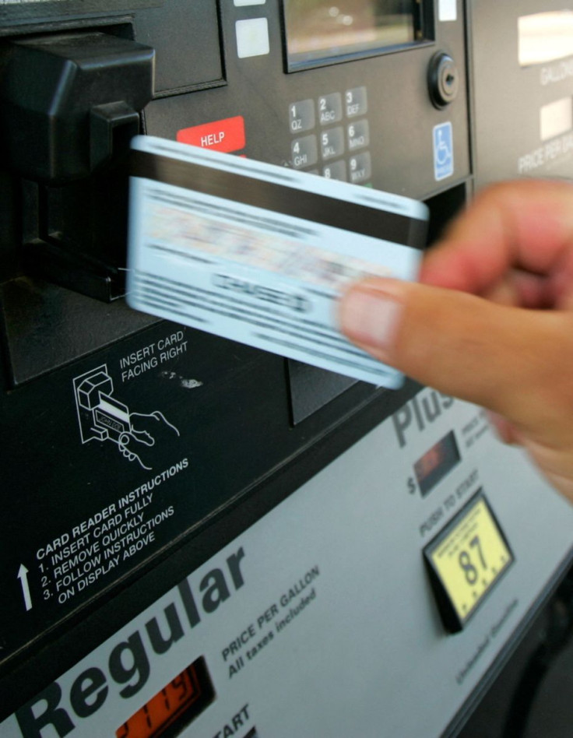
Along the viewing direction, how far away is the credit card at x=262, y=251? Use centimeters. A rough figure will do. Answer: Approximately 39 cm
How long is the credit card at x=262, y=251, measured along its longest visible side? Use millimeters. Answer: Approximately 82 mm
